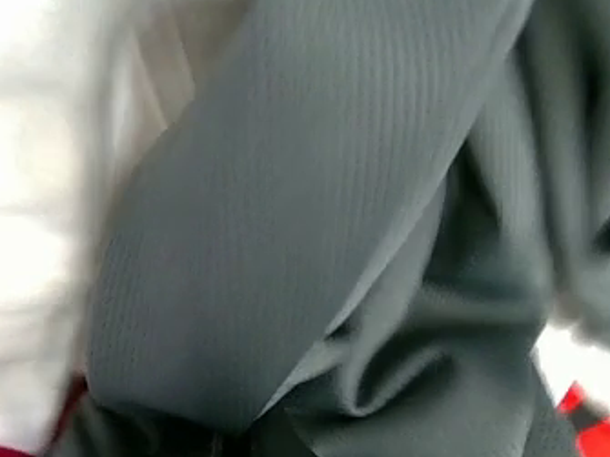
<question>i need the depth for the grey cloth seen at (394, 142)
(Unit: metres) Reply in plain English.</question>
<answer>The grey cloth seen at (394, 142) sits about 0.108 m away.</answer>
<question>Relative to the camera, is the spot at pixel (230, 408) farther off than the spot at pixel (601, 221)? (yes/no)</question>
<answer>No.</answer>
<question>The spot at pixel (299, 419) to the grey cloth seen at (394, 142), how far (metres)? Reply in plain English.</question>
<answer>My estimate is 0.050 m.</answer>
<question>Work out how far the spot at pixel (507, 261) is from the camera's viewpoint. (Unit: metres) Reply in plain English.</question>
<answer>Somewhere near 0.144 m.</answer>
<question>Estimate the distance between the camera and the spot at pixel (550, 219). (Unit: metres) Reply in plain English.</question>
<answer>It's roughly 0.150 m from the lens.</answer>
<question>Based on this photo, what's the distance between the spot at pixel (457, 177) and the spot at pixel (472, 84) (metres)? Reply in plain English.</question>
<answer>It comes to 0.034 m.</answer>
